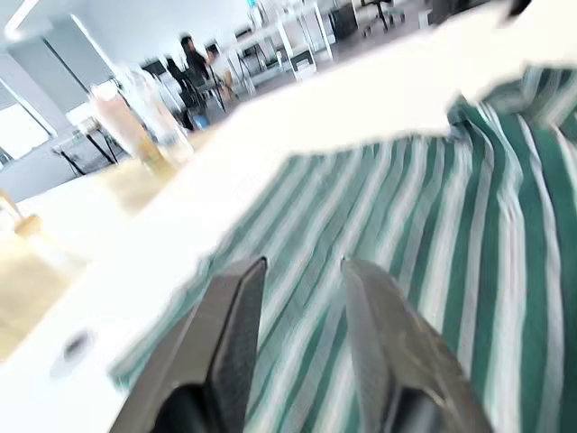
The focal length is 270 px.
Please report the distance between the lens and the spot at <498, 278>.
15.2 centimeters
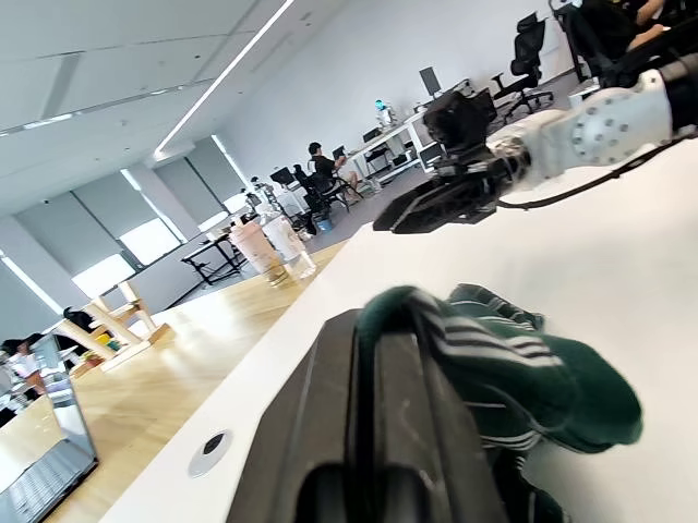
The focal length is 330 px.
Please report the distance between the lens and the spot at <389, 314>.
7.9 centimeters
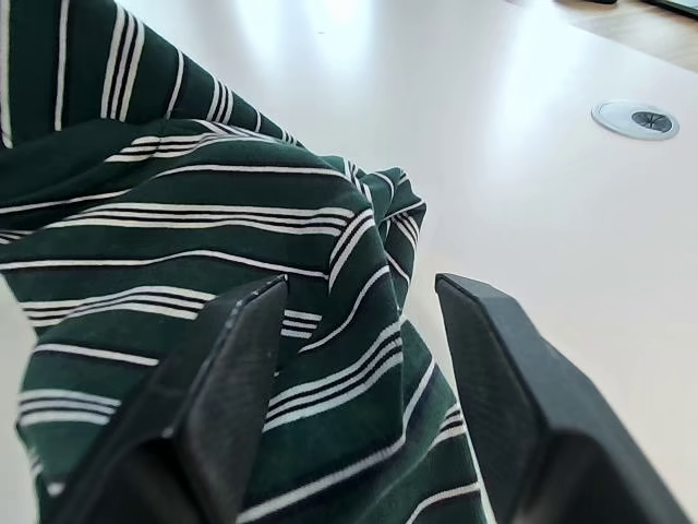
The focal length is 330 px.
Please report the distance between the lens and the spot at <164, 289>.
11.8 centimeters
